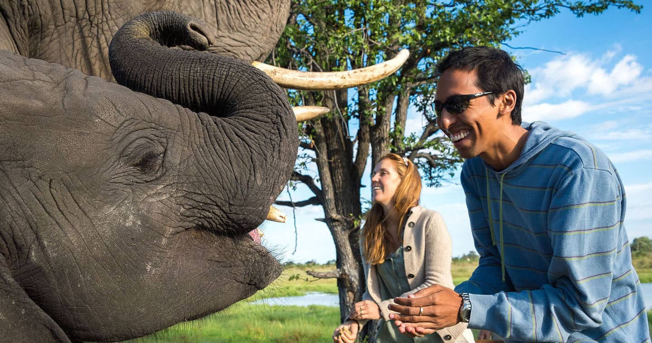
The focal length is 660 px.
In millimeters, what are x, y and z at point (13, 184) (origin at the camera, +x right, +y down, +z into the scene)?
(-1095, 47, 2326)

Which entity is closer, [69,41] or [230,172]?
[230,172]

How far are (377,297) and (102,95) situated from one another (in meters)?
2.73

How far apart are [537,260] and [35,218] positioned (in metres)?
1.99

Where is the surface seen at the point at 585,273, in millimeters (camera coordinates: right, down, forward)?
(960, 377, 2453)

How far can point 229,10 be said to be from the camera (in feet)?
15.2

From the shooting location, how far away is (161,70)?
3.03 metres

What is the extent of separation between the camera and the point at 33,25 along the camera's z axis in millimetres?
4281

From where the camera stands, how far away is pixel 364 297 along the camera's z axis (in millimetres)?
4828

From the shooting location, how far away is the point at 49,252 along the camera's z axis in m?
2.35

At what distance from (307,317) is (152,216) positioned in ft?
38.2

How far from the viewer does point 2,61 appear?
2529mm

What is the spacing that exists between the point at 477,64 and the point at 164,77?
1386 mm

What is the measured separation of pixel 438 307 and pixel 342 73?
8.68ft

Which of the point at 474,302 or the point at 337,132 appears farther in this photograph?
the point at 337,132

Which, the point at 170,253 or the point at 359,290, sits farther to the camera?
the point at 359,290

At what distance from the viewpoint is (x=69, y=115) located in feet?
7.95

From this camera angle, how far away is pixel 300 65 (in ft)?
35.1

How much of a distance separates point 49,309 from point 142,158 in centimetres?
64

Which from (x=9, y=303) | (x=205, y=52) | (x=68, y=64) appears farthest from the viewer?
(x=68, y=64)

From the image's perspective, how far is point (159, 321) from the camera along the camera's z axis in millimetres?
2561

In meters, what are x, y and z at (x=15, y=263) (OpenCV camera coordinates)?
(-1.10, 0.33, 2.36)

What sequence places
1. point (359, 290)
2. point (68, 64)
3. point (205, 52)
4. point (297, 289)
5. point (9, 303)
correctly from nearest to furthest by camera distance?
point (9, 303)
point (205, 52)
point (68, 64)
point (359, 290)
point (297, 289)
